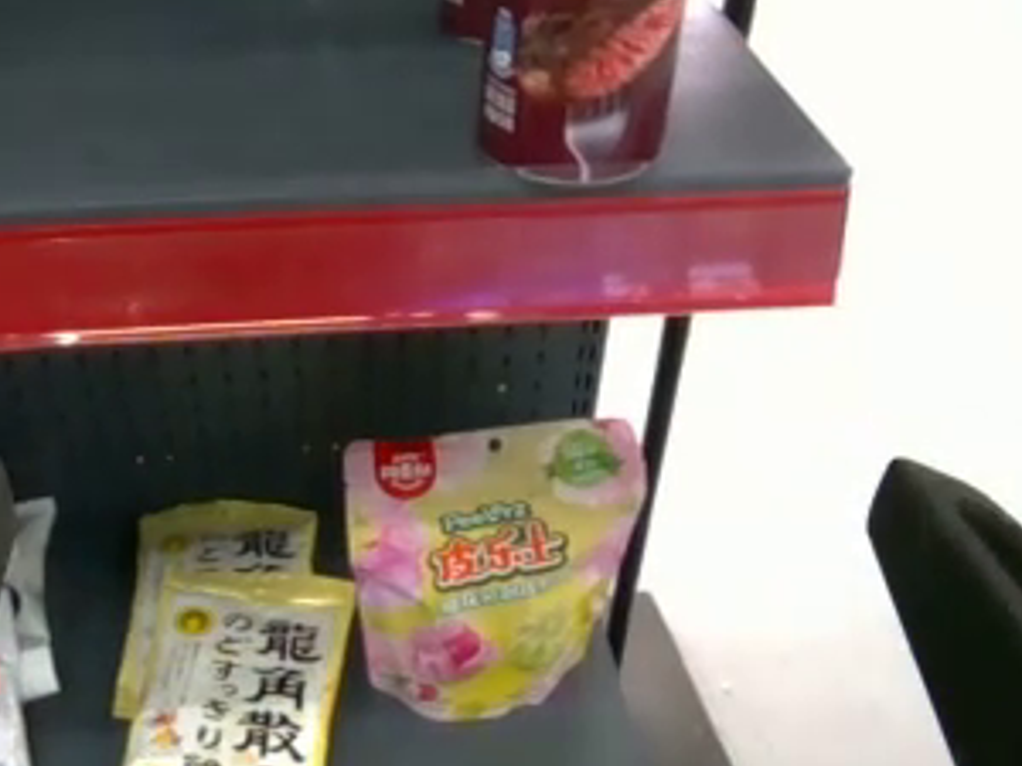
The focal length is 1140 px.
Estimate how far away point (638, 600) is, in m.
1.611
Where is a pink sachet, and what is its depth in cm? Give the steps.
Location: (492, 573)
Edges: (360, 586), (621, 558)
Apparent size = sqrt((621 - 360)**2 + (586 - 558)**2) = 262 px
Real size ~ 16.4 cm
Distance from the camera = focal length * real size / apparent size = 1140 * 16.4 / 262 = 71.4 cm
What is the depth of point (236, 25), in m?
0.515
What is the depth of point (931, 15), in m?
3.042
